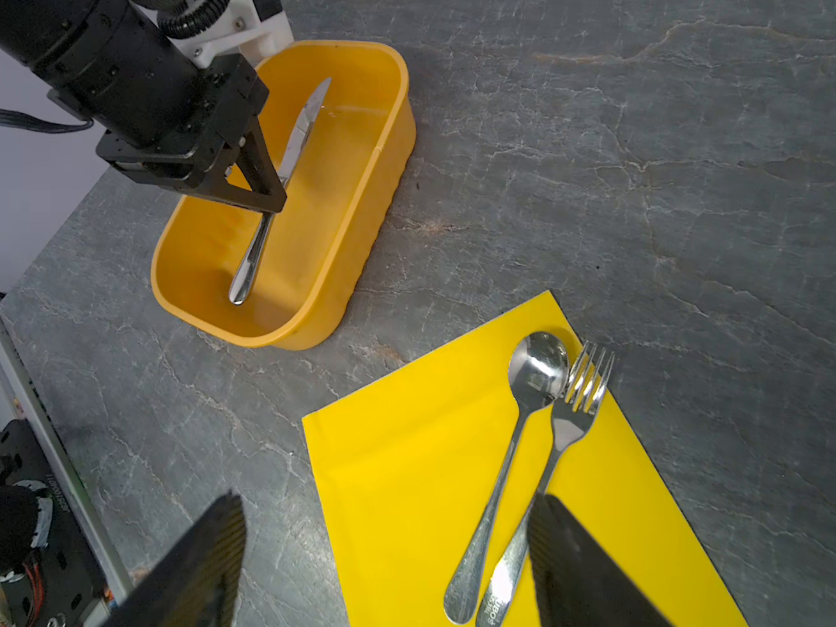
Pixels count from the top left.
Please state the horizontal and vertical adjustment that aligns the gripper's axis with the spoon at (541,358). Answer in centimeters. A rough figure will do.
You'd move 10 centimeters right and 8 centimeters down.

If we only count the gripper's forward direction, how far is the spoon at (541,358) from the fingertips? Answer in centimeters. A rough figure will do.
Looks like 15 centimeters.

